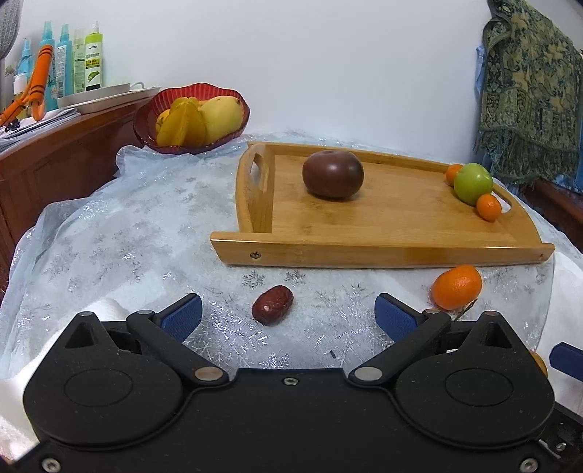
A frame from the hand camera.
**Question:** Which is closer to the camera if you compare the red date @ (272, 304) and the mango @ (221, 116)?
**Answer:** red date

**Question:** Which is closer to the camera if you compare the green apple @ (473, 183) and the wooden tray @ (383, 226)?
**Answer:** wooden tray

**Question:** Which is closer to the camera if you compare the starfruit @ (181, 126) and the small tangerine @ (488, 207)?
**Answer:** small tangerine

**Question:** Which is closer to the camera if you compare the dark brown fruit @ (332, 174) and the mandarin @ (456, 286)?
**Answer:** mandarin

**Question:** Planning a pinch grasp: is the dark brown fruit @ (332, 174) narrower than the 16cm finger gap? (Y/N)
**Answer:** Y

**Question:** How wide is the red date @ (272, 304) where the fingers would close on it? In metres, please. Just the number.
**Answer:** 0.020

